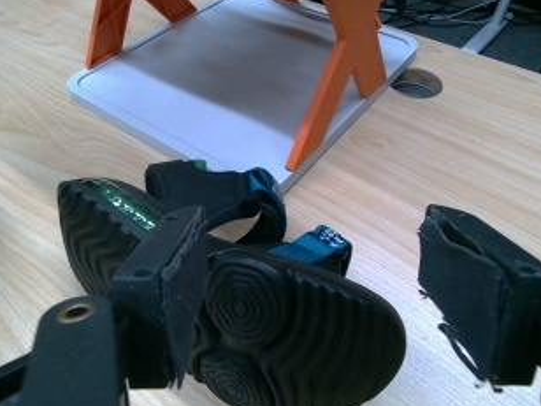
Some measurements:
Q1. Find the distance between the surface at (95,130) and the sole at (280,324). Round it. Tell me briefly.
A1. Measured point to point, the surface at (95,130) and the sole at (280,324) are 11 inches apart.

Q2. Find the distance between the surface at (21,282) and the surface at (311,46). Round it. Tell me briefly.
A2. Measured point to point, the surface at (21,282) and the surface at (311,46) are 13 inches apart.

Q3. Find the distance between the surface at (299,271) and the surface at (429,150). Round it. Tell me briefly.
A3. Measured point to point, the surface at (299,271) and the surface at (429,150) are 9 inches apart.

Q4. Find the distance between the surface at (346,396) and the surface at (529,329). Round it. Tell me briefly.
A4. Measured point to point, the surface at (346,396) and the surface at (529,329) are 3 inches apart.

